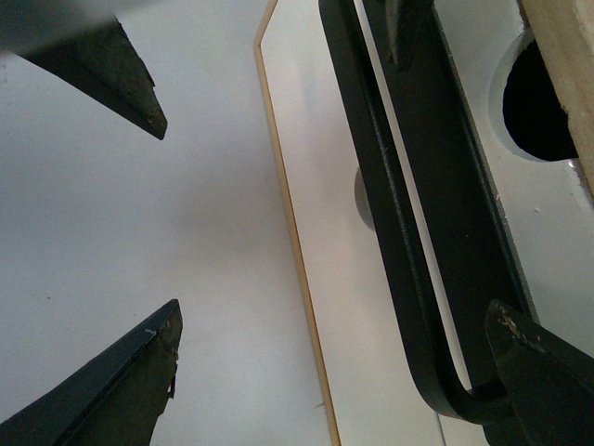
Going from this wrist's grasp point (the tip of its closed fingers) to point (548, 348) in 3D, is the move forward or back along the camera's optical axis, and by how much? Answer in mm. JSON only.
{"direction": "back", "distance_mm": 22}

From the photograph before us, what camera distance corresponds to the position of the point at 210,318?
239mm

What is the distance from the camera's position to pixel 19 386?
19.4 centimetres

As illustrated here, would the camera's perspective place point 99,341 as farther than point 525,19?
Yes

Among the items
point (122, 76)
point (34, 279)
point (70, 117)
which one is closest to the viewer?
point (122, 76)

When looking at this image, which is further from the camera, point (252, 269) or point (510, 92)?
point (252, 269)

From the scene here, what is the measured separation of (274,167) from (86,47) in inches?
7.69

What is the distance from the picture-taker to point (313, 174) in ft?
0.76

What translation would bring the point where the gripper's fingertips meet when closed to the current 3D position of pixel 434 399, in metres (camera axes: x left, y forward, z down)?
(-0.031, 0.002, 0.026)

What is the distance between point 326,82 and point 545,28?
0.12 m

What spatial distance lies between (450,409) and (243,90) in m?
0.26

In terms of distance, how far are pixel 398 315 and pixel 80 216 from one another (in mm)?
203

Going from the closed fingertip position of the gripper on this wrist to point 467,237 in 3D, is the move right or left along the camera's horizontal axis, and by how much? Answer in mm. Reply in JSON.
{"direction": "right", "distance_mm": 46}

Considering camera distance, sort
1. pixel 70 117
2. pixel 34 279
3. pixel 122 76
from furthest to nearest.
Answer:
pixel 70 117, pixel 34 279, pixel 122 76

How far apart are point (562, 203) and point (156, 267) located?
214mm

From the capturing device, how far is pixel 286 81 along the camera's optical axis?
251 mm

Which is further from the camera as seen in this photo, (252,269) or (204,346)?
(252,269)

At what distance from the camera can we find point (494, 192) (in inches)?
4.62

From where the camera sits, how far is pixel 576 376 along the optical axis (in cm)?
7.1

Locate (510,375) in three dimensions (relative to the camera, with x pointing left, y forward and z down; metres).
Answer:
(-0.052, 0.089, 0.036)

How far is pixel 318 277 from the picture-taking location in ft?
0.79

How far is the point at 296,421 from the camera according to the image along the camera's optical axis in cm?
24.2

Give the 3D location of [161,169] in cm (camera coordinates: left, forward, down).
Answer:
(9.3, 25.3, -4.0)

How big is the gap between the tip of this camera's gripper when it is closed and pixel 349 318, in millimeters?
114

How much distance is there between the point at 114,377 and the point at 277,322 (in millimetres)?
188

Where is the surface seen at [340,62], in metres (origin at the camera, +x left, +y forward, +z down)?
(-0.015, 0.128, -0.057)

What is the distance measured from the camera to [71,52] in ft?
0.30
